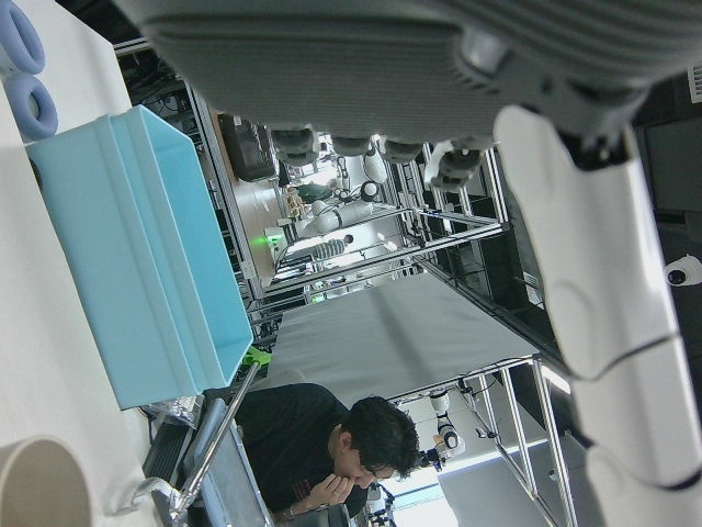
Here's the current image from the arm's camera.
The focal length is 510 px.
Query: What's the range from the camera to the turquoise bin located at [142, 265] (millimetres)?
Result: 541
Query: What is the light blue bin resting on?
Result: A white tabletop
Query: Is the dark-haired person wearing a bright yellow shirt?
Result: No, the person's shirt is black.
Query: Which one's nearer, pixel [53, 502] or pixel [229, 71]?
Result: pixel [229, 71]
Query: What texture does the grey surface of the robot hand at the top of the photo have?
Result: Fine parallel ridges
